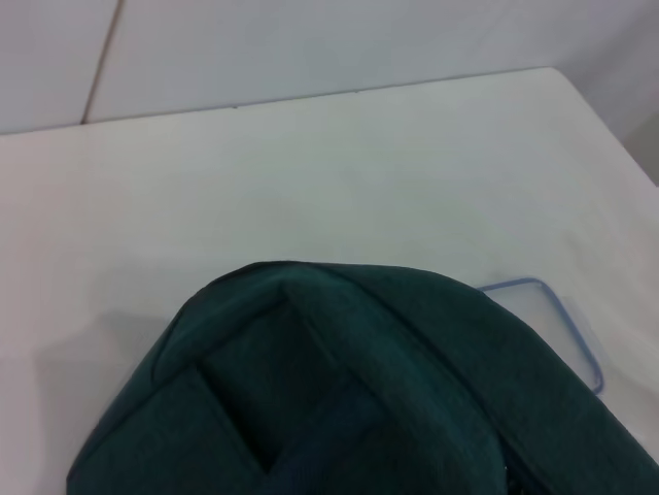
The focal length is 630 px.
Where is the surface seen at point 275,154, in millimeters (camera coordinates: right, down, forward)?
(-36, -72, 470)

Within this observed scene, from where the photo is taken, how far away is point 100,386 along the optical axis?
1.036 ft

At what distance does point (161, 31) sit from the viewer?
1.184 feet

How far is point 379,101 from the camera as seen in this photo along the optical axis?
1.888 ft

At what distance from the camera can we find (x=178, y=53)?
385 mm

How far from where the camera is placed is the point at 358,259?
0.455 m

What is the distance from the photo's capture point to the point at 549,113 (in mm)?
735

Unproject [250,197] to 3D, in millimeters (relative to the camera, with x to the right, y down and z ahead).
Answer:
(-50, -37, 435)

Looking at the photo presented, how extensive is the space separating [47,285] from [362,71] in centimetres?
32.2

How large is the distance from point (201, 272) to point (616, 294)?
41.6cm

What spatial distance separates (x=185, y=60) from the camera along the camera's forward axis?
39.5 centimetres

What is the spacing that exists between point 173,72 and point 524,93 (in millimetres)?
471

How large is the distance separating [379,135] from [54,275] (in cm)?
30.9

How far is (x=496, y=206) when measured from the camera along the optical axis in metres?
0.581

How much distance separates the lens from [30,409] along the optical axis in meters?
0.294

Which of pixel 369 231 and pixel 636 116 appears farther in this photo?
pixel 636 116

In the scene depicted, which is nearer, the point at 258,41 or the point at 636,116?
the point at 258,41

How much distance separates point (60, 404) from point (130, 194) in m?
0.137

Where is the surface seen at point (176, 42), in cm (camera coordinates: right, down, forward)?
(-8.8, -12.4, 37.7)

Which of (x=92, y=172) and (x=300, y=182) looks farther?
(x=300, y=182)

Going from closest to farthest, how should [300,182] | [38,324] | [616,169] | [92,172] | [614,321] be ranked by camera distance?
1. [38,324]
2. [92,172]
3. [300,182]
4. [614,321]
5. [616,169]

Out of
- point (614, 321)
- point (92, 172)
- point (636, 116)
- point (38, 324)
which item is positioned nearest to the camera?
point (38, 324)

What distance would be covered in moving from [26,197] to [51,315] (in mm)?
73
